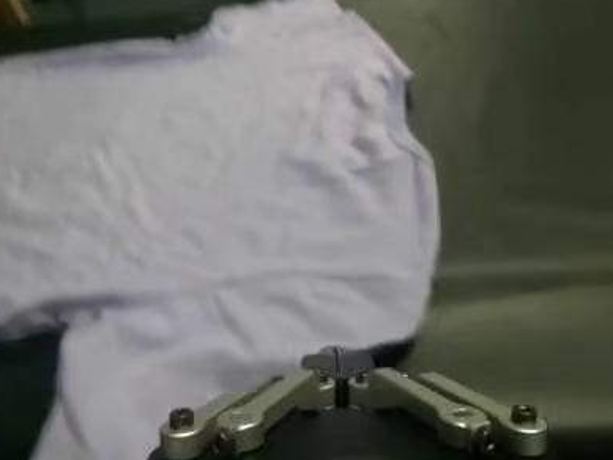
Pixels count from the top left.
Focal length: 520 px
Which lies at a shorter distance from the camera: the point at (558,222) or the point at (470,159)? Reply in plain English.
Looking at the point at (558,222) and the point at (470,159), what sits nearer the lens is the point at (558,222).

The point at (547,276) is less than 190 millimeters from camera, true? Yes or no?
No.

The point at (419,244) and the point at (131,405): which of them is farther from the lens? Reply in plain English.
Of the point at (419,244) and the point at (131,405), the camera is farther from the point at (419,244).

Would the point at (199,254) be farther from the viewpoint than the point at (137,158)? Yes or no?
No.

